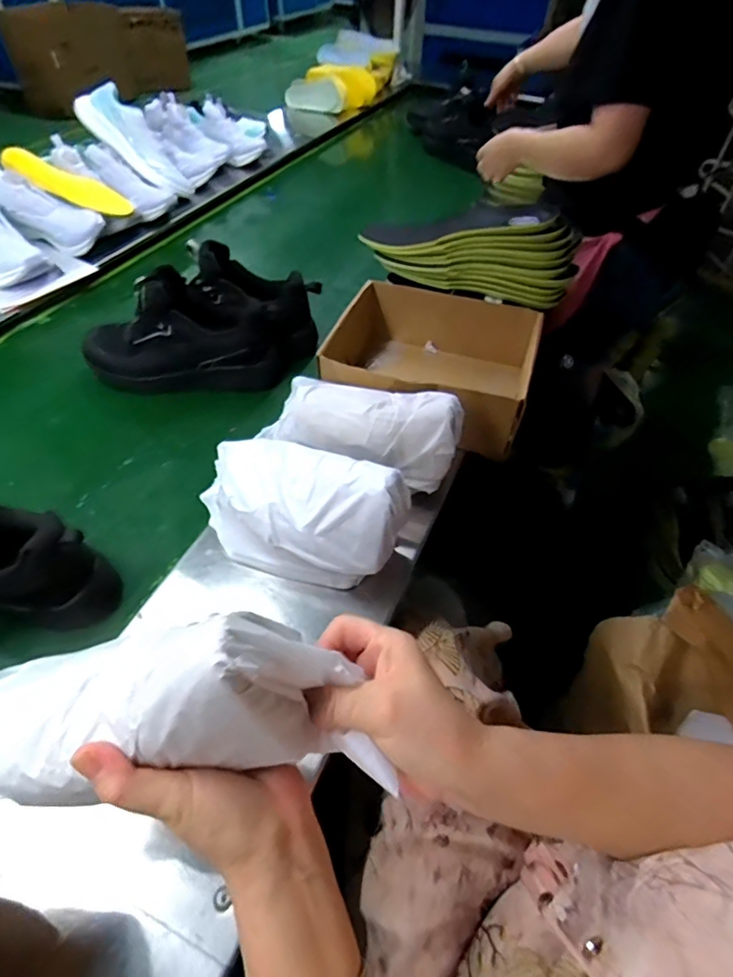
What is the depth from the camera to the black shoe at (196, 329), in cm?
75.4
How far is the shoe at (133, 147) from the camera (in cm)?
104.0
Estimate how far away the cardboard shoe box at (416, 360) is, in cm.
72.8
